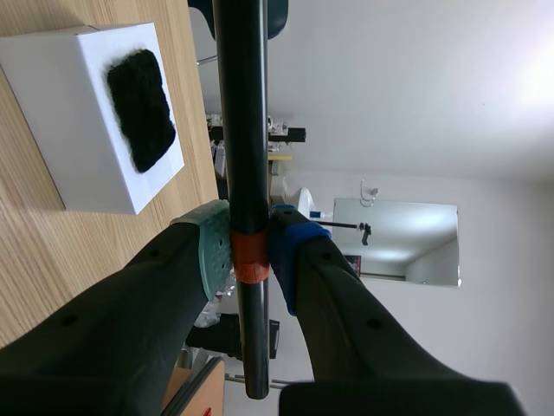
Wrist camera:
### Under 1.3 metres from the camera, the spot at (312,159)? Yes or no?
no

### Depth to the spot at (418,157), please. Reply in plain English.
Estimated at 2.41 metres.

### depth of the spot at (293,72)
Reply in plain English.
Depth: 1.67 metres.

### Find which of the spot at (486,86) and the spot at (80,105) lies farther from the camera. Reply in plain English.
the spot at (486,86)

### How far is the spot at (80,105) to the spot at (212,70)? Reply in plain English.
Around 1.61 metres, point to point.

### Estimate the distance between the camera and the spot at (212,70). Reply in plain English.
The spot at (212,70) sits about 1.74 metres away.

### what depth is the spot at (186,160) at
Reply in plain English.
Roughly 0.57 metres.

